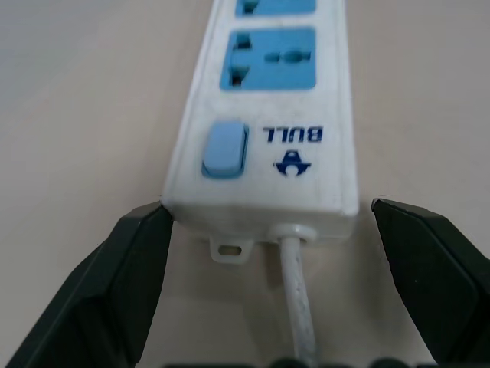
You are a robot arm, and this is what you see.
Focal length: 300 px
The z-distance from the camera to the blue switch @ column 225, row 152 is 8.8 cm.
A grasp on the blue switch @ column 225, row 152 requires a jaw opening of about 1.2 cm.
